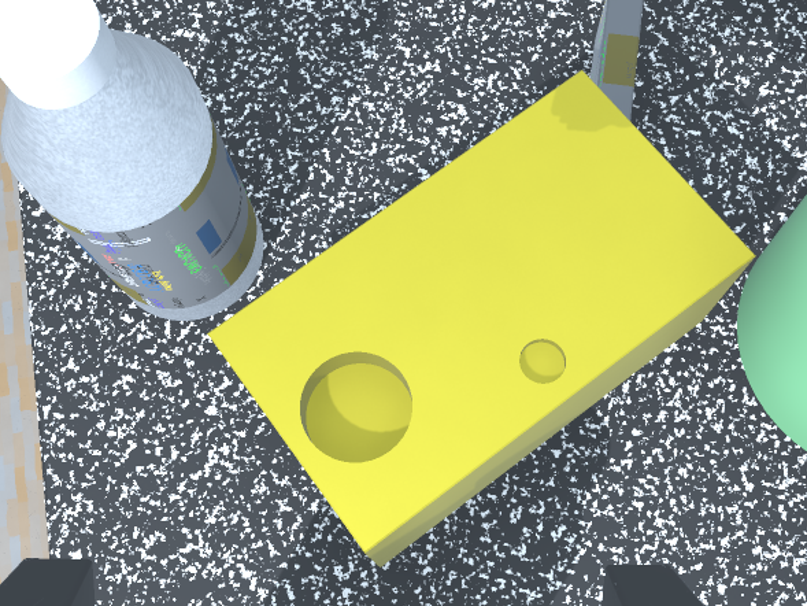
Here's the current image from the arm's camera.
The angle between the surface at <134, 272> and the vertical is 0°.
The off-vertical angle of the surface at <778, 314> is 1°.
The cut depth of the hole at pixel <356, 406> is 14 mm.
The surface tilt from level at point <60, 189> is 61°.
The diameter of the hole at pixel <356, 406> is 34 mm.
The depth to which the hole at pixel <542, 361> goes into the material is 4 mm.
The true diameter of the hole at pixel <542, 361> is 14 mm.
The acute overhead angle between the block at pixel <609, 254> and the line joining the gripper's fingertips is 37°.
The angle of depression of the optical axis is 71°.
